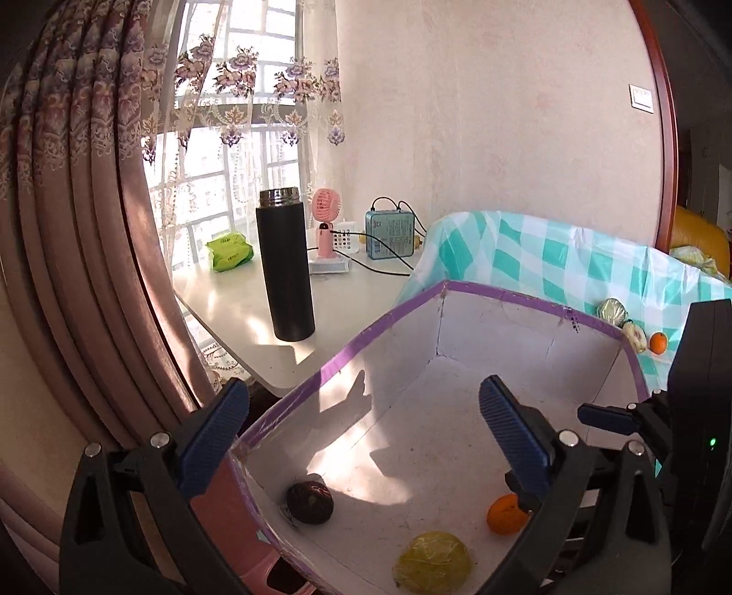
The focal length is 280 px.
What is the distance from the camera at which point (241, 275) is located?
0.668 meters

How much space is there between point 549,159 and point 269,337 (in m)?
0.969

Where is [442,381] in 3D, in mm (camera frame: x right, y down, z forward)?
(99, 102, 340)

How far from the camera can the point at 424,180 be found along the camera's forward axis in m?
0.806

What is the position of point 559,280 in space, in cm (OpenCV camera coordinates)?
(38.8, -4.1, 46.7)

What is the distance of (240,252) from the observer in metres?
0.730

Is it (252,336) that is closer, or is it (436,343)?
(436,343)

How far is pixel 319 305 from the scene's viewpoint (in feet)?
1.680

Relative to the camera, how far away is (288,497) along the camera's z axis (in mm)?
190

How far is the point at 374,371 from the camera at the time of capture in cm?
27.2

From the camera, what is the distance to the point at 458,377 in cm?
34.4

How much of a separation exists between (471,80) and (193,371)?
4.139 ft

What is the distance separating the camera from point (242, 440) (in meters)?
0.148

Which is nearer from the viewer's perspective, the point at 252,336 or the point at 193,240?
the point at 252,336

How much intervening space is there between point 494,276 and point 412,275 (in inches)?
7.04

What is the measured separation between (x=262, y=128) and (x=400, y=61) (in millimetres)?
524

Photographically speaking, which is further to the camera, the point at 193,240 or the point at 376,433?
the point at 193,240

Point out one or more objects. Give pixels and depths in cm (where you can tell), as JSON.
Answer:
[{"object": "dark round fruit", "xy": [310, 501], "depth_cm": 19.0}, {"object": "pink fan", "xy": [325, 220], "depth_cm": 69.7}, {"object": "yellow-green wrapped fruit", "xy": [433, 564]}, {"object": "green packet", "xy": [229, 251], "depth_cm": 71.3}, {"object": "black flask", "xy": [286, 266], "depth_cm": 36.2}]
